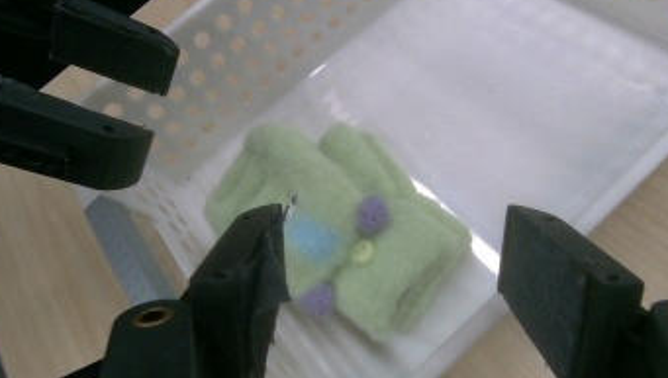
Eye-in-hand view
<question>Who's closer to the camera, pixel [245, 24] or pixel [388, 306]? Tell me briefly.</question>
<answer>Going with pixel [388, 306].</answer>
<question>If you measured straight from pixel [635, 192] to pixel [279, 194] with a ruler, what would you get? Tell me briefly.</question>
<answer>6.8 in</answer>
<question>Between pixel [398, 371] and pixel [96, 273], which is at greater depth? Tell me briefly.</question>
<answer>That's pixel [96, 273].</answer>
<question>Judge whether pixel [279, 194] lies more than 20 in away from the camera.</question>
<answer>No</answer>
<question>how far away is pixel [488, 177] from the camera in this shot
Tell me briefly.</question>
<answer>I'd estimate 8.9 in.</answer>
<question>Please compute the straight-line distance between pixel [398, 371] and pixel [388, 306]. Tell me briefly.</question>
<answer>It's about 1.6 in.</answer>
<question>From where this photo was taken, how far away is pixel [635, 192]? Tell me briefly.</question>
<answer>Approximately 7.8 in.</answer>
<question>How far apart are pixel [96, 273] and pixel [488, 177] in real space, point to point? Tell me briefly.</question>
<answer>They're about 9.7 in apart.</answer>
